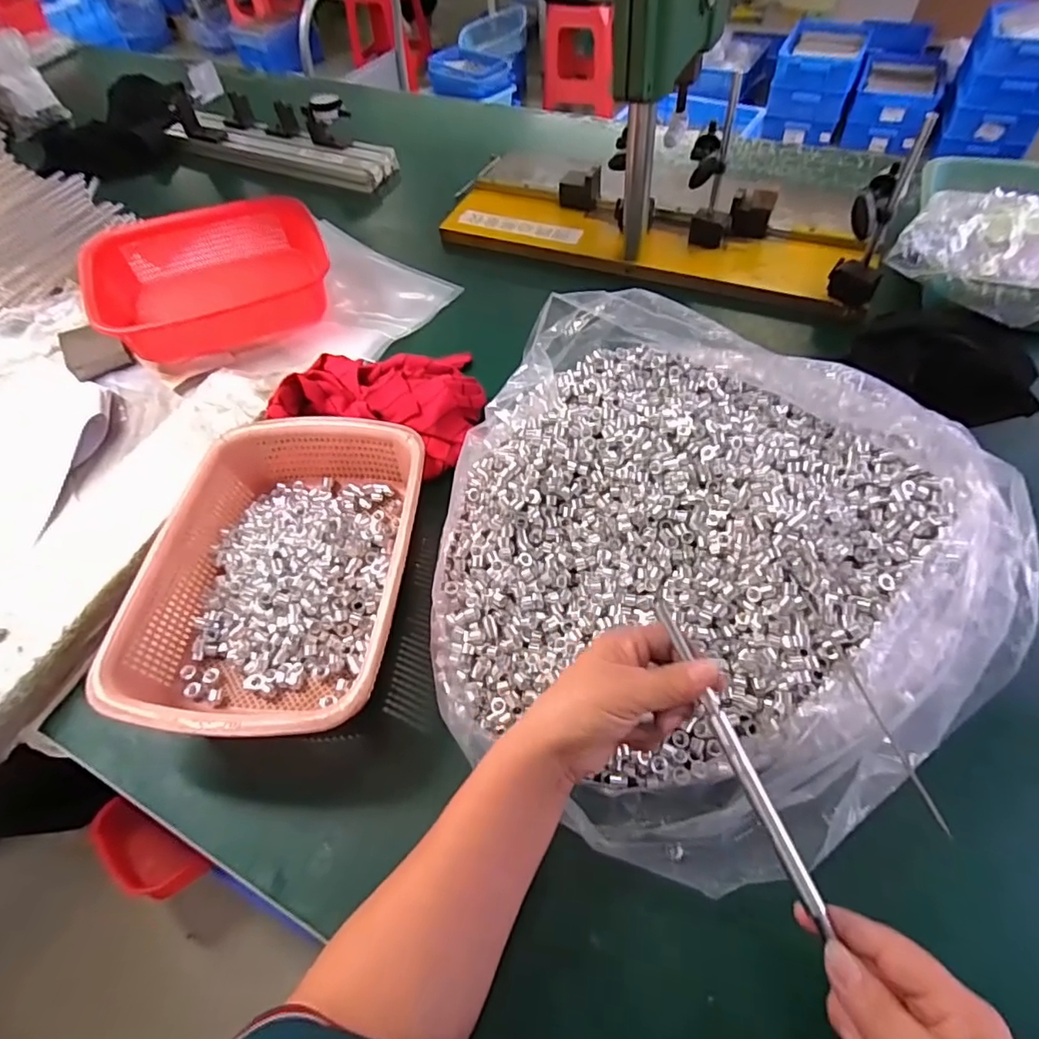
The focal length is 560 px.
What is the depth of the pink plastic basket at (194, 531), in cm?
50.0
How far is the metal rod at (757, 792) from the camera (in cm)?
34.1
